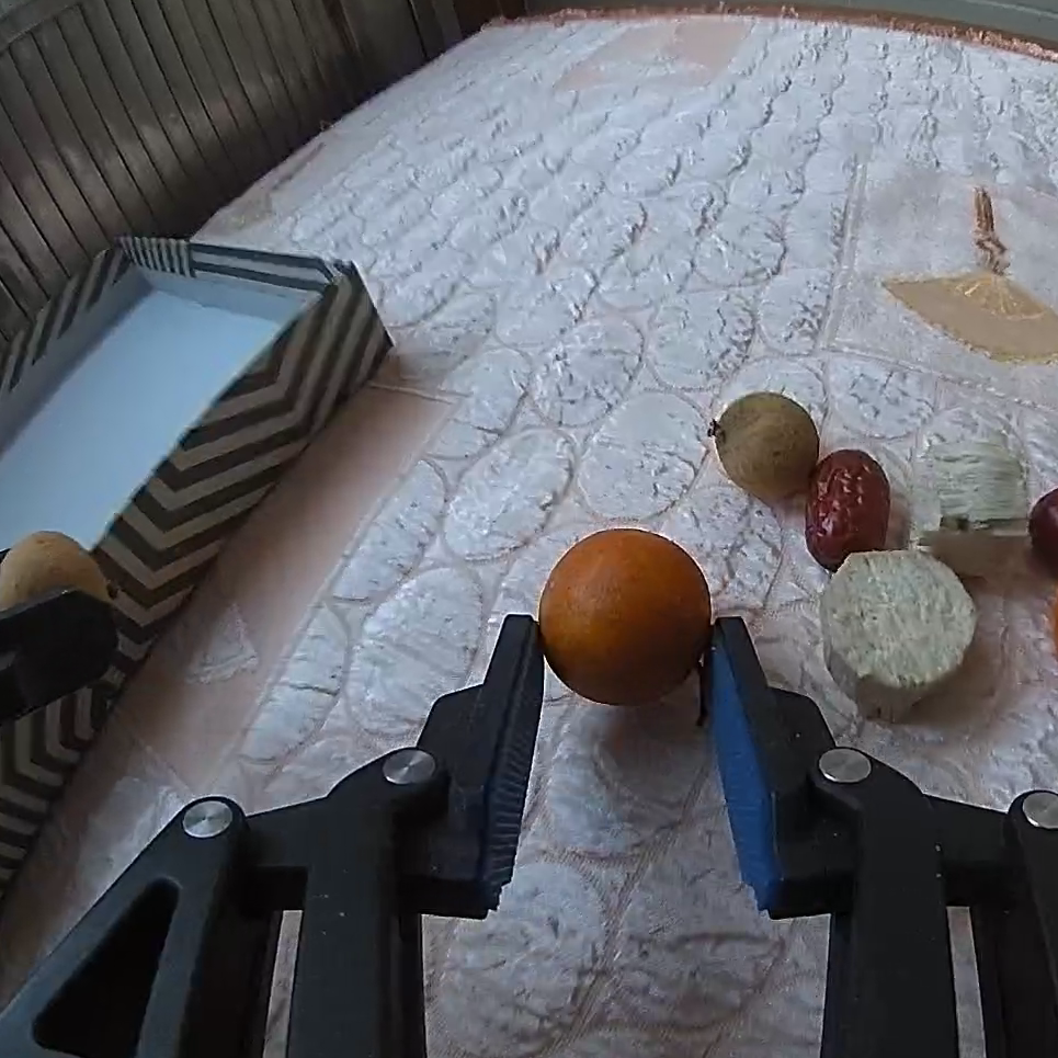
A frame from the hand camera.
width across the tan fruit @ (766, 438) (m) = 0.022
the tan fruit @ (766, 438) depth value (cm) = 14.6
